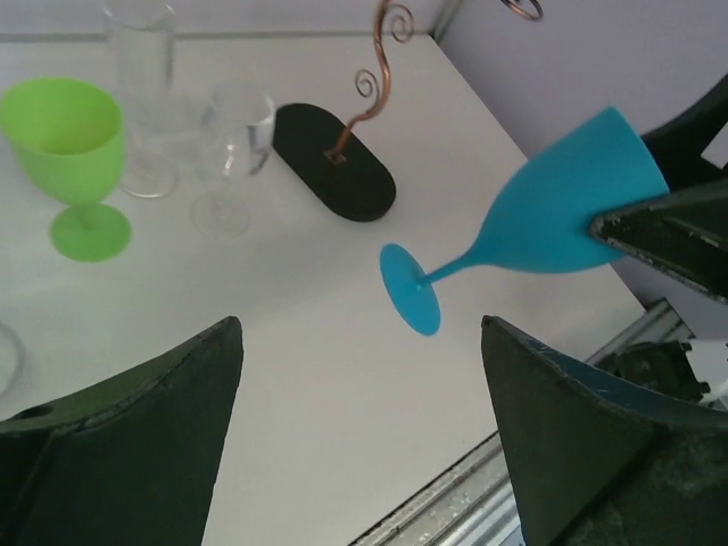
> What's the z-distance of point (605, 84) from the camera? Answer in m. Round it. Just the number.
0.75
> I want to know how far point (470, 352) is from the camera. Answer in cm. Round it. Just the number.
58
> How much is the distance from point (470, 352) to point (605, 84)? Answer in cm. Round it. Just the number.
54
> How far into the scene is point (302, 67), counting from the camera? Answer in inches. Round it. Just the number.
29
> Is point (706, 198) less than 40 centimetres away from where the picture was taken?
Yep.
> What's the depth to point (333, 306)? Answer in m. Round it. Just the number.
0.54
